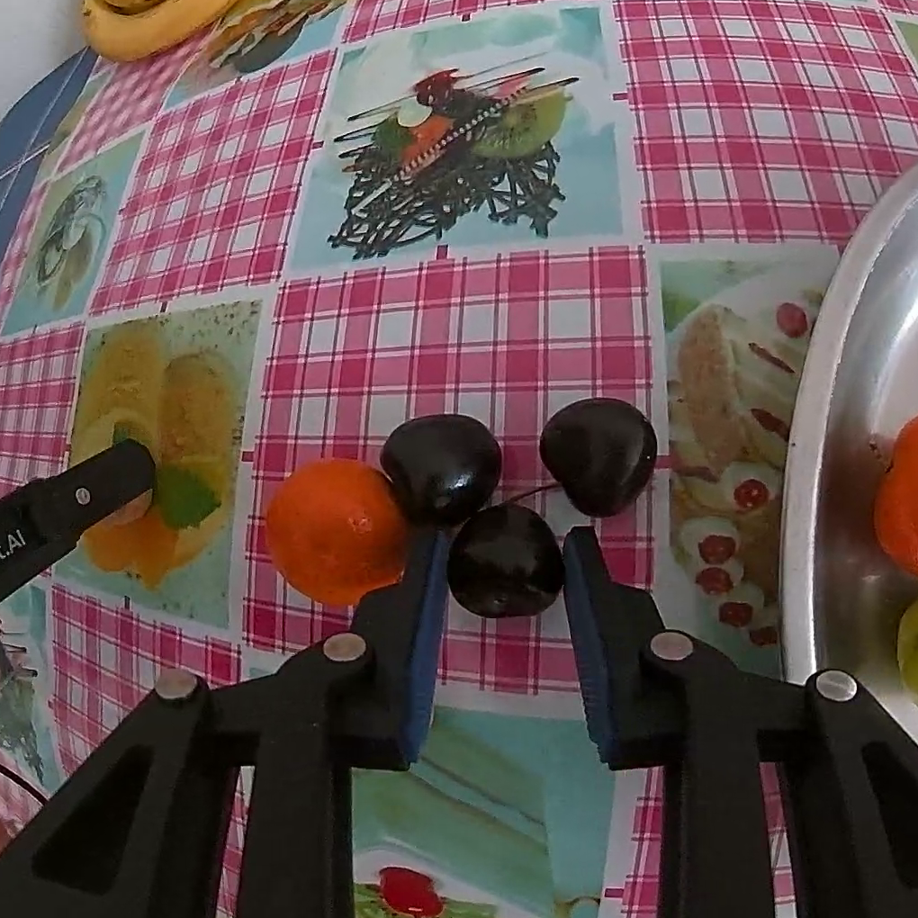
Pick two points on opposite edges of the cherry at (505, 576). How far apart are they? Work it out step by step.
Real span ~ 2.6 cm
Opposite edges: (502, 504), (507, 617)
Apparent span = sqrt((507 - 502)**2 + (617 - 504)**2) = 113 px
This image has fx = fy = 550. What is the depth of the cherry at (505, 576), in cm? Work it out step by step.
Distance = focal length * real span / apparent span = 550 * 2.6 / 113 = 12.7 cm
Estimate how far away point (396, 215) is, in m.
0.17
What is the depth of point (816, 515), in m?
0.09
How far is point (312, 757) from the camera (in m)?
0.05
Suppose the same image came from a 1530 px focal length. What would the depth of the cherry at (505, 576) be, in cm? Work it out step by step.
Distance = focal length * real span / apparent span = 1530 * 2.6 / 113 = 35.2 cm
